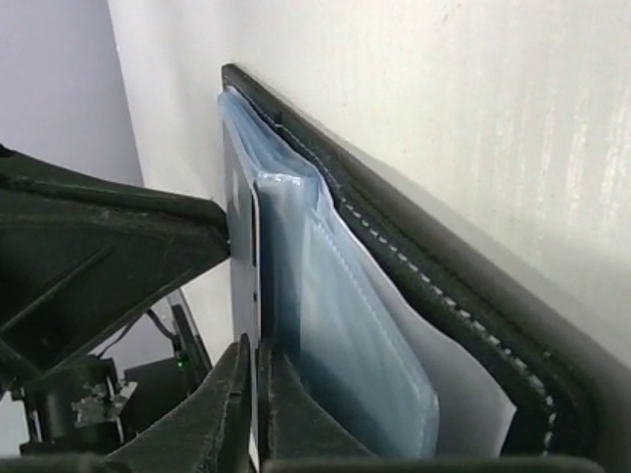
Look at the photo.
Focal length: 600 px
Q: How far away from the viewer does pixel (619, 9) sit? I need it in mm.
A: 55 mm
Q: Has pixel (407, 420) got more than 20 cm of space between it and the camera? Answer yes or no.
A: no
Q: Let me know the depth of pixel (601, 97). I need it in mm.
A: 58 mm
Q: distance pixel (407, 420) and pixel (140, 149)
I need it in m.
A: 0.590 m
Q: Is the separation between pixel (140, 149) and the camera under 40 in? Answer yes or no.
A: yes
